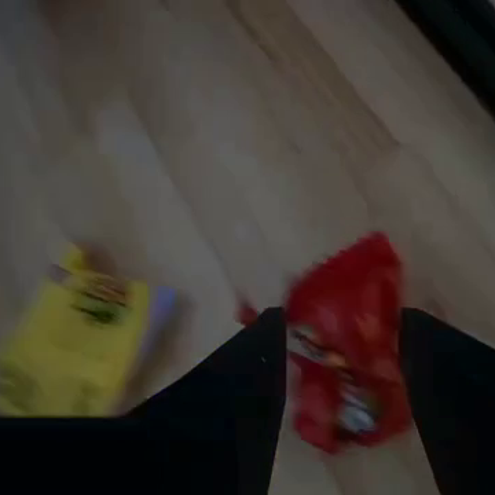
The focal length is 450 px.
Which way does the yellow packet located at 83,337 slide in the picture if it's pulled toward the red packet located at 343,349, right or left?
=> Right
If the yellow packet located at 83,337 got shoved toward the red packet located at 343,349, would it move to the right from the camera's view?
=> Yes
